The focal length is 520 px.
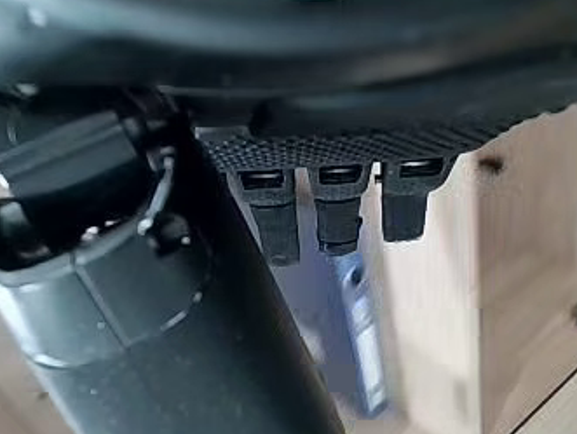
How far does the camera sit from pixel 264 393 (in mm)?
71

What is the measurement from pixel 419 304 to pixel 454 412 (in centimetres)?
14.7

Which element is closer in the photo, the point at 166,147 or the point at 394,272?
the point at 166,147

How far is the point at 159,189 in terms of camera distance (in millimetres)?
63

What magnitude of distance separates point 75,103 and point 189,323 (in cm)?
2.8

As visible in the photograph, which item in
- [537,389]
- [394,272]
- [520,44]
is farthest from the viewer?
[537,389]

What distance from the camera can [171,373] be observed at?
0.214ft

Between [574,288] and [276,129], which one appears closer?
[276,129]

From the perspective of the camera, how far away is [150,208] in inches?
2.43

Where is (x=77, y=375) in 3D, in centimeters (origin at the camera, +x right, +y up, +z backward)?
(-2.7, -2.0, -6.4)

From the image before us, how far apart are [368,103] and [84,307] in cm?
4.1

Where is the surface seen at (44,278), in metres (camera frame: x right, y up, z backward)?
(-0.028, -0.007, -0.059)

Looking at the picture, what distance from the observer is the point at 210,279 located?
66 mm

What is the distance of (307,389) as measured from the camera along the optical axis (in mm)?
77

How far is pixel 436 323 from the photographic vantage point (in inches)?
21.10

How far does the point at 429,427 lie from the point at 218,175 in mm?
633

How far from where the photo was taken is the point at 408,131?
7.5 cm

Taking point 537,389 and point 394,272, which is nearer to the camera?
point 394,272

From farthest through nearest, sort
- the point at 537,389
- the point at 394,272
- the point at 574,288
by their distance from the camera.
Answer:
the point at 574,288, the point at 537,389, the point at 394,272

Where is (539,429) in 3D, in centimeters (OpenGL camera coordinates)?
(28.8, -24.4, -59.4)

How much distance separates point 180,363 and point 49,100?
0.112ft

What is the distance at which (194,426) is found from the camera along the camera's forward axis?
6.8 centimetres
